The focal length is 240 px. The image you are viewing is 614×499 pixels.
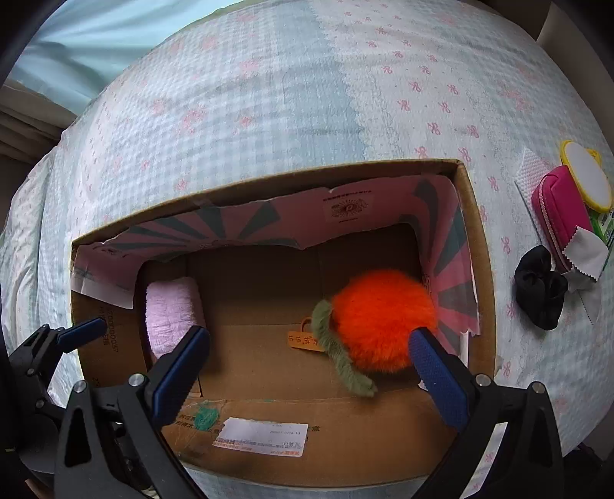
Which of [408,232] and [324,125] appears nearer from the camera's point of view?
[408,232]

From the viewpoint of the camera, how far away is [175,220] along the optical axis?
13.2 cm

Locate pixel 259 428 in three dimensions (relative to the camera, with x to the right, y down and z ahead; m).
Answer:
(-0.035, 0.122, 0.139)

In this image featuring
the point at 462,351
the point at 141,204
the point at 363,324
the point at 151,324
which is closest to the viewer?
the point at 462,351

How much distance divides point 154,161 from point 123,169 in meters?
0.083

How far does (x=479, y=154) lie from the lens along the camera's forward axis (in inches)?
6.70

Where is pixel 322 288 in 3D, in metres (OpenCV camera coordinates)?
(0.013, 0.021, 0.191)

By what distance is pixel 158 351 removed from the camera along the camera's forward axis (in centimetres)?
16.3

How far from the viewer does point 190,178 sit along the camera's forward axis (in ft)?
0.758

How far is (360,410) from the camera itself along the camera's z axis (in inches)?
5.77

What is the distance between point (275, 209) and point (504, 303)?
8.42 inches

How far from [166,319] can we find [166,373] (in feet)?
0.364

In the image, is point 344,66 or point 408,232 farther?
point 344,66

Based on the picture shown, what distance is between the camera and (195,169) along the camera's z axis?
0.231 meters

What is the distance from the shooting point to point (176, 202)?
115mm

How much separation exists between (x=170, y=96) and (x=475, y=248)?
1.398 feet

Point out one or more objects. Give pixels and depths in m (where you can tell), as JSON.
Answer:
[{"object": "pink pouch", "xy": [560, 215]}, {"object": "box", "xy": [476, 238], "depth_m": 0.086}, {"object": "blue-checked floral sheet", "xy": [268, 96], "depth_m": 0.219}, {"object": "yellow round compact", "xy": [585, 180]}, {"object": "black scrunchie", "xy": [539, 291]}, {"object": "orange pompom", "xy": [380, 318], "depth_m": 0.131}]

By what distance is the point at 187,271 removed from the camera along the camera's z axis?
21.5cm
